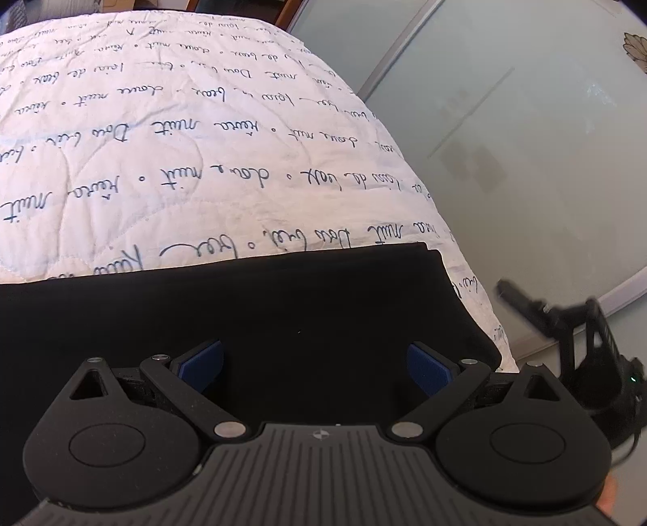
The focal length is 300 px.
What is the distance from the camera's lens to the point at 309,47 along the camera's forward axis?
94.2 cm

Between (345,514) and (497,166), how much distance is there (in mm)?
618

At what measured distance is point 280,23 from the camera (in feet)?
3.436

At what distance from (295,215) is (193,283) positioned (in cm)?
9.6

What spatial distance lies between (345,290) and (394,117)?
63.6cm

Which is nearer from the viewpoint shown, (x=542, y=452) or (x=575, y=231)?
(x=542, y=452)

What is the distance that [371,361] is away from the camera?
0.620 ft

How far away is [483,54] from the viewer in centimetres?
44.0

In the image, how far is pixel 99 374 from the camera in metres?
0.074

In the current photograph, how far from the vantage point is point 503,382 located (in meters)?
0.079

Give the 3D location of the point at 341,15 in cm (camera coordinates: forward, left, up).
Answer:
(77.0, -8.0, 90.4)

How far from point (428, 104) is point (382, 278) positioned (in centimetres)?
56.7

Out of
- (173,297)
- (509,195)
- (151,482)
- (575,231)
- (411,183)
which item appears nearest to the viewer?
(151,482)

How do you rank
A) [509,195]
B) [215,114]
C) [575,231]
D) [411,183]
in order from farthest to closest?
[509,195], [575,231], [411,183], [215,114]

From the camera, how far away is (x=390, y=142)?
0.365 metres

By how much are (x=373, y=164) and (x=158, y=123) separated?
0.723ft

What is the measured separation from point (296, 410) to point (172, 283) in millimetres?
98

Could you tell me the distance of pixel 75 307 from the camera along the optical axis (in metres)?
0.120

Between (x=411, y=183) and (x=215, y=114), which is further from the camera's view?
(x=411, y=183)

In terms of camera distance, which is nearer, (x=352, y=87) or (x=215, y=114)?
(x=215, y=114)

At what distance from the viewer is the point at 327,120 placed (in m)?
0.314

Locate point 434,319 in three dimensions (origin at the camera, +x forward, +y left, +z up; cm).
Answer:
(23.3, -9.5, -3.8)

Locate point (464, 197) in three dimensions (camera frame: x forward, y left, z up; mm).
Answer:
(556, -301, 156)
